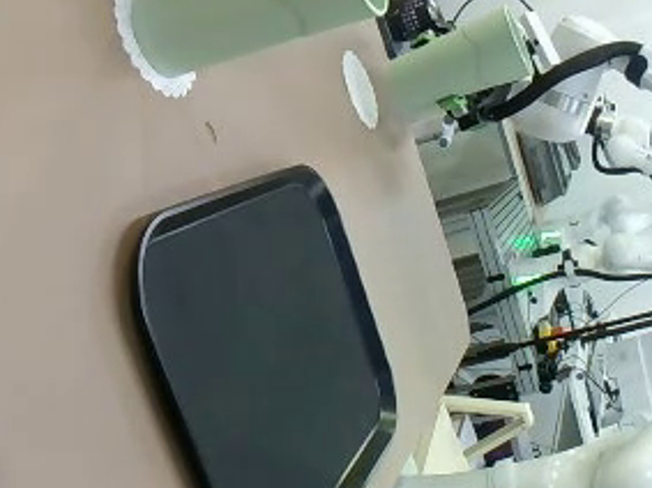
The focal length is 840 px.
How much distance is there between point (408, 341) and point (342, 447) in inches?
9.95

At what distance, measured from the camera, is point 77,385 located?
41.0 cm

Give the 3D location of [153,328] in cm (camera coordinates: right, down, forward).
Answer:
(-9.8, 4.6, 46.3)

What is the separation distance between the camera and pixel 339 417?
68.4 cm

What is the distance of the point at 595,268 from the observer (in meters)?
2.334

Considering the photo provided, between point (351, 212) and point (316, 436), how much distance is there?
277 millimetres

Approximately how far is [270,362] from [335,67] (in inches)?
16.70

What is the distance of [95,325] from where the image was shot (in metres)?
0.439

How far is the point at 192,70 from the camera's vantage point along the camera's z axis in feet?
1.886

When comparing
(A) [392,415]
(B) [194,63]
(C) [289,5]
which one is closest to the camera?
(C) [289,5]

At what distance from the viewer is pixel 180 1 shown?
20.96 inches

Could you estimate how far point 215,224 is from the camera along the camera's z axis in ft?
1.911

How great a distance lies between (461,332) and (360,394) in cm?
40.5

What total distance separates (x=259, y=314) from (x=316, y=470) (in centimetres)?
12.8

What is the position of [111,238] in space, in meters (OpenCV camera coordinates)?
(-0.124, -0.004, 0.474)

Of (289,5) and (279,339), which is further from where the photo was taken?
(279,339)

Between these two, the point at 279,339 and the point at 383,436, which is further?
the point at 383,436

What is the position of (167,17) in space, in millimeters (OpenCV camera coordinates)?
(-107, -151, 538)

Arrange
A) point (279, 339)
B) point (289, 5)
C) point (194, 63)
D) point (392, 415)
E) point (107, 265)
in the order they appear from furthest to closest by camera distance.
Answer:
point (392, 415) → point (279, 339) → point (194, 63) → point (289, 5) → point (107, 265)

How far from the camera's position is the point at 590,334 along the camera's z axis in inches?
96.21

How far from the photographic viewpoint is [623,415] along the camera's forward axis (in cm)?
248.3

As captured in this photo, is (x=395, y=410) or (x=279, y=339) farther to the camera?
(x=395, y=410)

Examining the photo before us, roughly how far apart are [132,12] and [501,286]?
207.1 centimetres
